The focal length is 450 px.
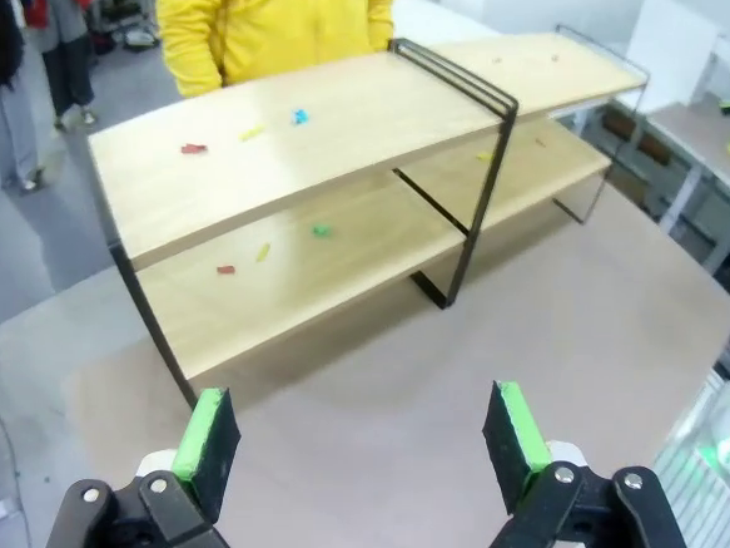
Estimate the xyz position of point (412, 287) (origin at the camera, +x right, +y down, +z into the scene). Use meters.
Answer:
(0.078, 0.022, 0.742)

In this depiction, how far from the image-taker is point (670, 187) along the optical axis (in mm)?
2672

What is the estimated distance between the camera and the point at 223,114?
42.0 cm

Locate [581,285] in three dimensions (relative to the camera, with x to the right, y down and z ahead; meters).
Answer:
(0.401, 0.020, 0.778)

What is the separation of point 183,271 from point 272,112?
8.76 inches

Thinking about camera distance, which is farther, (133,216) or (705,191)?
(705,191)

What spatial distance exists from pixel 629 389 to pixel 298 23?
85.1 cm

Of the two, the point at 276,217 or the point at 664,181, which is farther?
the point at 664,181

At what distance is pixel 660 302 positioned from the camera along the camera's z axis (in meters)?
0.77

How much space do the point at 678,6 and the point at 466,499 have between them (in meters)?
2.32

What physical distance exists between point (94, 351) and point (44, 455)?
45.7cm

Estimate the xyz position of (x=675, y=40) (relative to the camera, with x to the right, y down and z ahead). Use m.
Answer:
(1.516, -1.133, 1.633)

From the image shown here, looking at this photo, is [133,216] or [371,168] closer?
[133,216]

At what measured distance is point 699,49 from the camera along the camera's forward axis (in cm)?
154.2

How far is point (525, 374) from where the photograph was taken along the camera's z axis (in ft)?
2.13

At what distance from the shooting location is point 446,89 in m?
0.49

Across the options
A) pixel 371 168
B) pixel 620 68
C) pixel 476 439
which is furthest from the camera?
pixel 620 68

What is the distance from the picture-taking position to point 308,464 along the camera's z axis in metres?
0.54

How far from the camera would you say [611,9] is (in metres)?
2.17

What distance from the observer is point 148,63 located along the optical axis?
119.95 inches

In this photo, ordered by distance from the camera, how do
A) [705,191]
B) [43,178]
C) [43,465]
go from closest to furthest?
[43,465] < [43,178] < [705,191]

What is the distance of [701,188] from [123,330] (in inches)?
130.02

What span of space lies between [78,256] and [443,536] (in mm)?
1981
